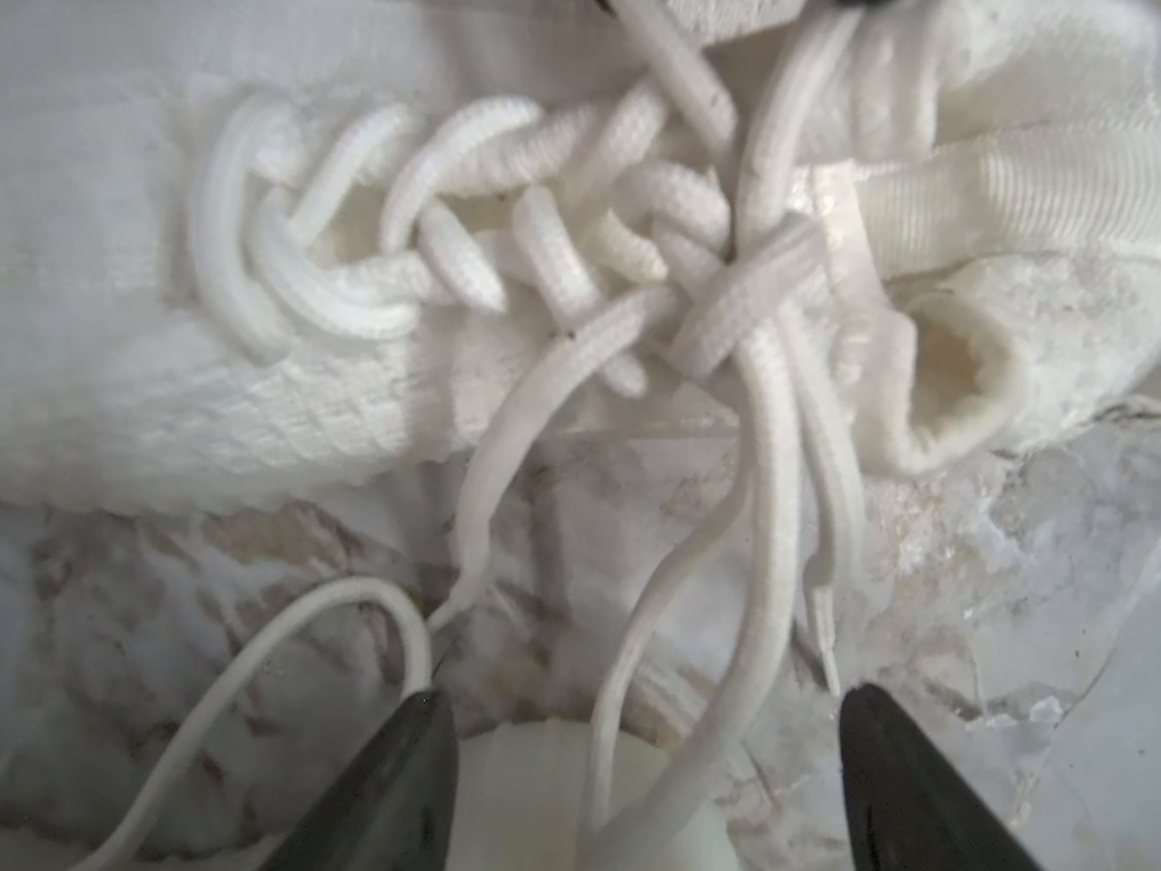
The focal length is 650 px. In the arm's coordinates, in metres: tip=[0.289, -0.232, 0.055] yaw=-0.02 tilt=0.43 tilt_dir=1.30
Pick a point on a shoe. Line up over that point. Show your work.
Shoe: pixel (217, 209)
Spot straight below the gripper: (623, 593)
Offset right in the picture ≈ -0.052 m
Offset up in the picture ≈ 0.068 m
Picture right, in the arm's axes = (cos(yaw), sin(yaw)) = (cos(-0.02), sin(-0.02)) = (1.000, -0.020)
Picture up, in the arm's axes = (-sin(yaw), cos(yaw)) = (0.020, 1.000)
Move = offset right × picture right + offset up × picture up = -0.052 × (1.000, -0.020) + 0.068 × (0.020, 1.000) = (-0.051, 0.069) m
Goal = tip + move = (0.289, -0.232) + (-0.051, 0.069) = (0.238, -0.163) m
Distance to move = √((-0.051)² + 0.069²) = 0.086 m
Lined up before moving (within 0.02 m)? 0.086 ≥ 0.02, so no
